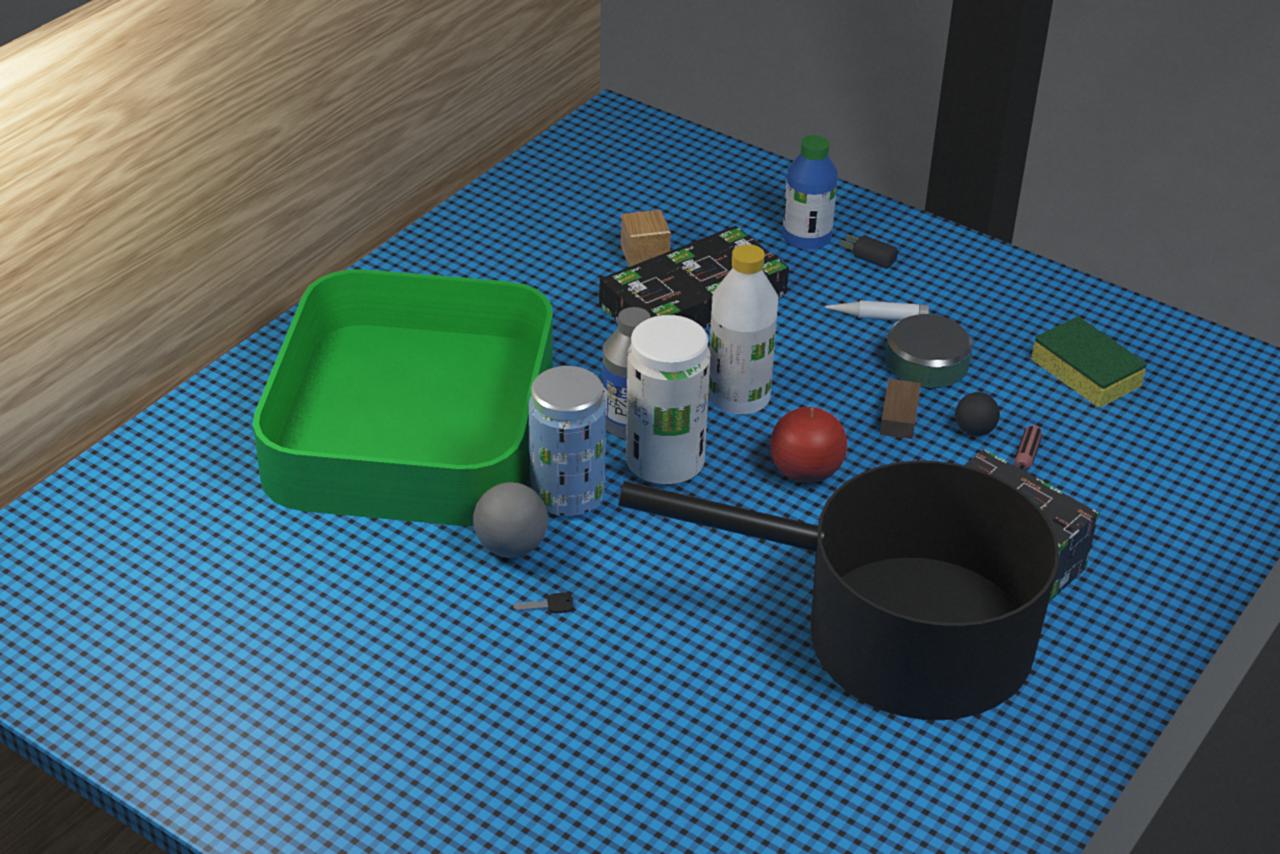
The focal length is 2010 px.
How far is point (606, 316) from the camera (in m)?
2.082
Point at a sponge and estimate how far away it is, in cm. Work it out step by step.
Location: (1088, 361)
Edge pixels: (1046, 332), (1130, 390)
Size in pixels = √((1130 - 1046)² + (390 - 332)²) = 102 px
True size ≈ 10.3 cm
Distance from the camera = focal length × true size / size in pixels = 2010 × 10.3 / 102 = 203.0 cm
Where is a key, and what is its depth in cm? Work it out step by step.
Location: (551, 603)
Edge pixels: (514, 608), (572, 601)
Size in pixels = √((572 - 514)² + (608 - 601)²) = 58 px
True size ≈ 5.1 cm
Distance from the camera = focal length × true size / size in pixels = 2010 × 5.1 / 58 = 176.7 cm
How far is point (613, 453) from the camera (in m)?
1.916
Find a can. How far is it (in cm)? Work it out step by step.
Location: (928, 350)
Edge pixels: (886, 345), (970, 356)
Size in pixels = √((970 - 886)² + (356 - 345)²) = 85 px
True size ≈ 8.4 cm
Distance from the camera = focal length × true size / size in pixels = 2010 × 8.4 / 85 = 198.6 cm
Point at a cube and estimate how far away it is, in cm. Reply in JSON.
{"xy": [644, 236], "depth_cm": 212.3}
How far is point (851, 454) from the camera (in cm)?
192.2
